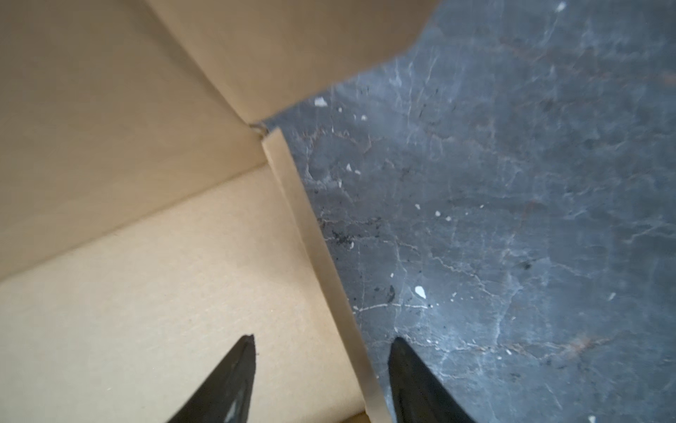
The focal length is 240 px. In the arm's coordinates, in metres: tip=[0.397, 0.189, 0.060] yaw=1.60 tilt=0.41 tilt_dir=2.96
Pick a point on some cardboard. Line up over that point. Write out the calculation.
Cardboard: at (163, 247)
Going straight down, the gripper lands at: (320, 297)
Gap right in the picture ≈ -0.087 m
Gap up in the picture ≈ 0.029 m
Picture right, in the arm's axes = (cos(yaw), sin(yaw)) = (cos(1.60), sin(1.60)) = (-0.029, 1.000)
Picture up, in the arm's axes = (-sin(yaw), cos(yaw)) = (-1.000, -0.029)
Move = gap right × picture right + gap up × picture up = -0.087 × (-0.029, 1.000) + 0.029 × (-1.000, -0.029) = (-0.026, -0.088) m
Target = tip + move = (0.397, 0.189) + (-0.026, -0.088) = (0.371, 0.101) m
Length of the move = √((-0.026)² + (-0.088)²) = 0.092 m
Lined up to begin with (within 0.02 m)? 0.092 ≥ 0.02, so no
